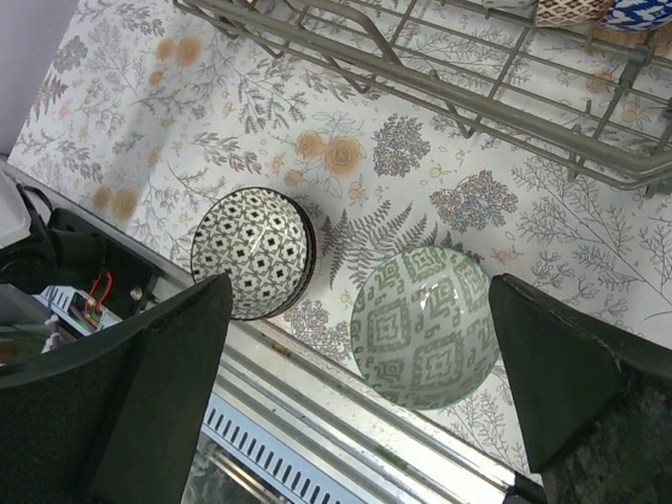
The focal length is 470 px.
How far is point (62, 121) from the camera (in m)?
0.641
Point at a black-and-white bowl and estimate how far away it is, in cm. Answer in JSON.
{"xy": [252, 253], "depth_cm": 41.1}
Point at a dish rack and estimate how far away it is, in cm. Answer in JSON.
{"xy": [539, 124], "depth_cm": 26.0}
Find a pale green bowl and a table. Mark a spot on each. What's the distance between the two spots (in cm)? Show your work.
Pale green bowl: pixel (422, 326), depth ≈ 38.6 cm
Table: pixel (153, 82), depth ≈ 58.7 cm
Difference in the image plane ≈ 40.4 cm
Depth difference = 58.7 - 38.6 = 20.1 cm
Total distance = √(difference in the image plane² + depth difference²) = √(40.4² + 20.1²) = 45.1 cm
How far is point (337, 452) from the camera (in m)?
0.420
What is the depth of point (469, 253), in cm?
40.7
